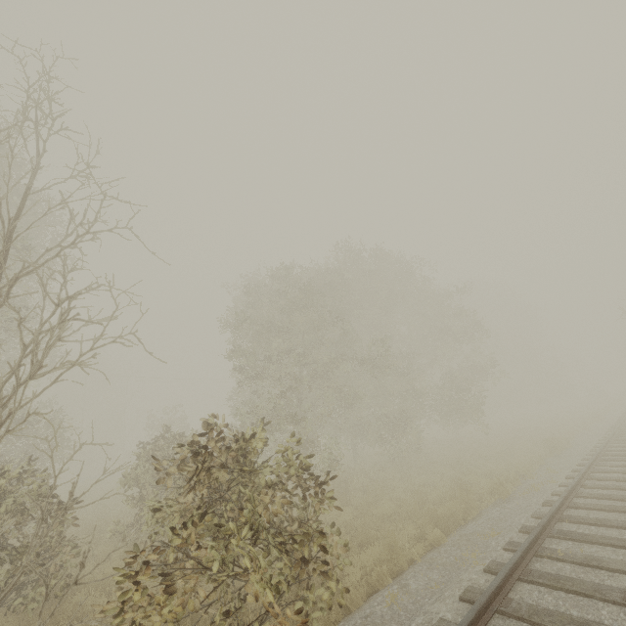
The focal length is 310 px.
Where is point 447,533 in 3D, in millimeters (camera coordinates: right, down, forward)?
(3535, 5797, 8227)

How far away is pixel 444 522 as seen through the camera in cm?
850

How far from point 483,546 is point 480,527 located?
3.92 ft

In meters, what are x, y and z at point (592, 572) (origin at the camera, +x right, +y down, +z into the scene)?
(4.50, 4.18, 5.04)

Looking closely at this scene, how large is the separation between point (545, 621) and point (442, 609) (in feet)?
4.24

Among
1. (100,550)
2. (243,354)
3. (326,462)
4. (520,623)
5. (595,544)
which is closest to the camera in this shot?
(520,623)

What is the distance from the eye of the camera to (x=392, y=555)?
6.73m

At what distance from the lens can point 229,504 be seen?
5016 millimetres

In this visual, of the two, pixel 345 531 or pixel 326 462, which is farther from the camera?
pixel 326 462

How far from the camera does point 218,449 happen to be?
4.76 metres

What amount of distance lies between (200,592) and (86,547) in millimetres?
9184

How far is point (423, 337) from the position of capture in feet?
77.2

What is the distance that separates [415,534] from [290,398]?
271 inches

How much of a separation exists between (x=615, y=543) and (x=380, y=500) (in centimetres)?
728

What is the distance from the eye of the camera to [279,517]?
229 inches

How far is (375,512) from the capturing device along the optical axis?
9836 mm

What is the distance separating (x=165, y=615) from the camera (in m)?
4.29

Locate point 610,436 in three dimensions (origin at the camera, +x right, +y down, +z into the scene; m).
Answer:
(14.10, 5.86, 14.81)

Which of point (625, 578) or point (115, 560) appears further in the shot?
point (115, 560)

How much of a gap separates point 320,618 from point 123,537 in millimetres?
3652

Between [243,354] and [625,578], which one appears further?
[243,354]

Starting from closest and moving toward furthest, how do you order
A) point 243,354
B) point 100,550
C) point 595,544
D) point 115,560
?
point 595,544 → point 115,560 → point 100,550 → point 243,354
